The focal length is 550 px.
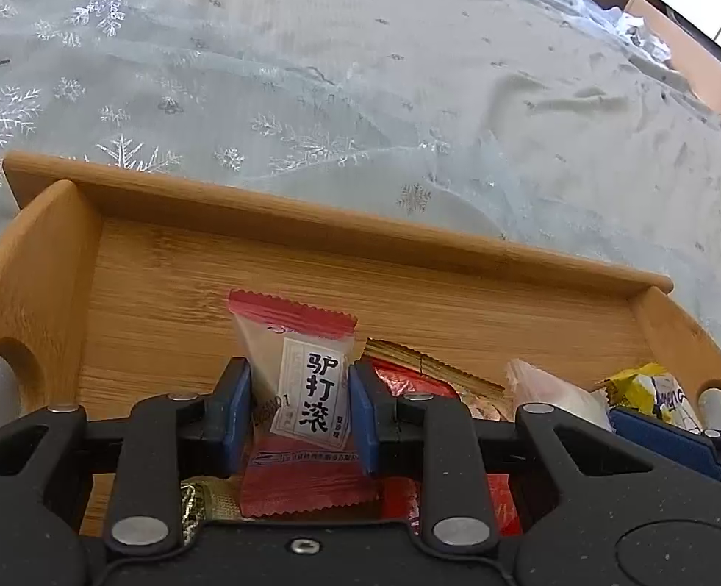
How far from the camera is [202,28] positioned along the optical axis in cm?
31.9

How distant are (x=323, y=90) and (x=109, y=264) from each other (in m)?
0.190

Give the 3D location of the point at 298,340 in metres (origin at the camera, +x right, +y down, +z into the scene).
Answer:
(-0.017, 0.013, 0.152)

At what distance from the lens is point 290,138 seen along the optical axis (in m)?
0.279

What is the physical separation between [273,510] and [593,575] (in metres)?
0.096

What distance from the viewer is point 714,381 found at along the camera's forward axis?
10.76 inches

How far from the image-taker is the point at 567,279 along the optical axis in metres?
0.289

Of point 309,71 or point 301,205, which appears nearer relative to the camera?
point 301,205

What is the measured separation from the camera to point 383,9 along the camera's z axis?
0.519 meters

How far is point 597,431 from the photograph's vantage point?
92mm

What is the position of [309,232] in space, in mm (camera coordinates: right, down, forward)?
(-21, -25, 224)

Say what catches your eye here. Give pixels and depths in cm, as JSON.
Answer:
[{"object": "upright red-edged packet", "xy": [303, 364], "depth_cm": 14.9}]

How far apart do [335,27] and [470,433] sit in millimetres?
427

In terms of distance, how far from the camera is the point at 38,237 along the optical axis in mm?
152

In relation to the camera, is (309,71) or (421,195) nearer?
(421,195)

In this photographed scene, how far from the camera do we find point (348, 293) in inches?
8.83

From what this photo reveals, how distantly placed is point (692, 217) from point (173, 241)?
52.8 centimetres

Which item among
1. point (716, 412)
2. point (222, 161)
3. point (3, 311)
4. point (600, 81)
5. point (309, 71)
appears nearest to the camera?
point (3, 311)
